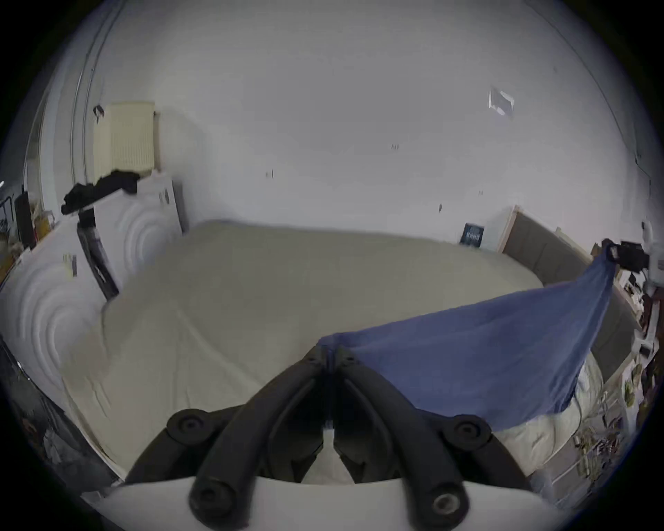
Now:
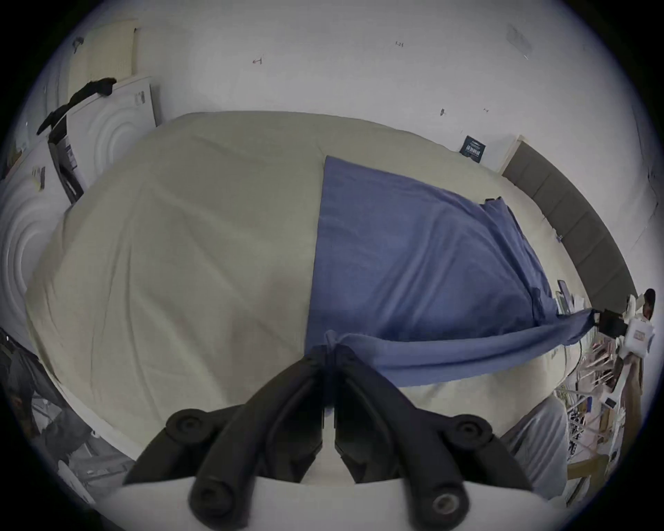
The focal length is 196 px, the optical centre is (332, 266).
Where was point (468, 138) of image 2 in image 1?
[467, 225]
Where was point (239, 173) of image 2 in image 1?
[269, 331]
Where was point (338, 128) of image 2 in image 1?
[347, 255]
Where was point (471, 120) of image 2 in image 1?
[466, 206]
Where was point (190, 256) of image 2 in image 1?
hidden
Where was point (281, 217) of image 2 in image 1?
hidden
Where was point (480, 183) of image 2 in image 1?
[478, 284]
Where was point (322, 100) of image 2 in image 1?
[331, 214]
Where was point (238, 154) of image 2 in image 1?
[264, 304]
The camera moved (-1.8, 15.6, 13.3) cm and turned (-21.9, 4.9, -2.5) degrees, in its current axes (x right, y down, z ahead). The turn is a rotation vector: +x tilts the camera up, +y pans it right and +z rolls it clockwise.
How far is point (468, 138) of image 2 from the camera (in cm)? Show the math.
In image 1: (467, 225)
Lens distortion: too large to triangulate
Estimated depth ≈ 82.5 cm
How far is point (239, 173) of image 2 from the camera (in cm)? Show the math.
In image 1: (269, 331)
Lens distortion: too large to triangulate
Estimated depth ≈ 32.3 cm
